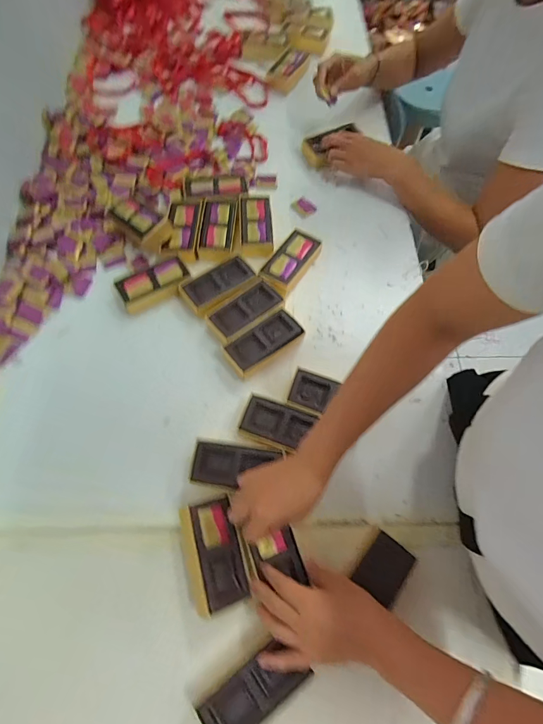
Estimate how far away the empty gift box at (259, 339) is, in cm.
53.2
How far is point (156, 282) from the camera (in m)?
0.548
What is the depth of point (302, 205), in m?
0.659
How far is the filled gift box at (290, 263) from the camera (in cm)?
59.0
